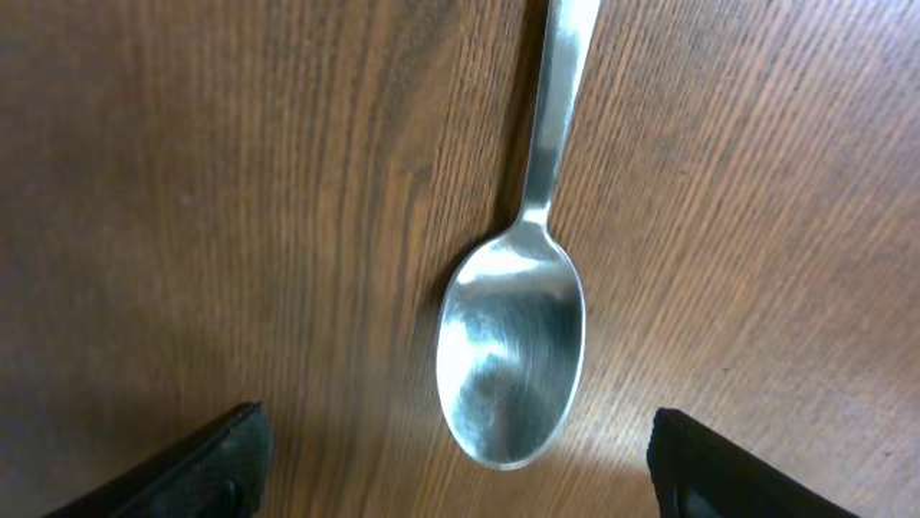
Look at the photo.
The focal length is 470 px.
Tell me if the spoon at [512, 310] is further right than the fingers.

Yes

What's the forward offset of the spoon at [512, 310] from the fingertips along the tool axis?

44 millimetres

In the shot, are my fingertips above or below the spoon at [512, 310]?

Below

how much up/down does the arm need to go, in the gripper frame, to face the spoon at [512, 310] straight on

Up by 2 millimetres

